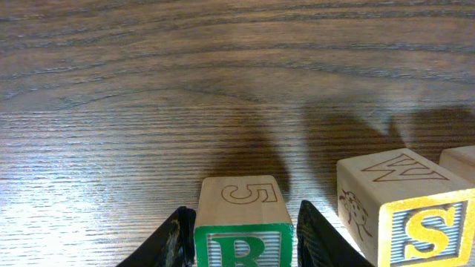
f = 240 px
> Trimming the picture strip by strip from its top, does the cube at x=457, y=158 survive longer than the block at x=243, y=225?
no
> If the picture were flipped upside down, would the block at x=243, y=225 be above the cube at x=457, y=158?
yes
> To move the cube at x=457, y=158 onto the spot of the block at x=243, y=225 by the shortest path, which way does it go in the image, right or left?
left
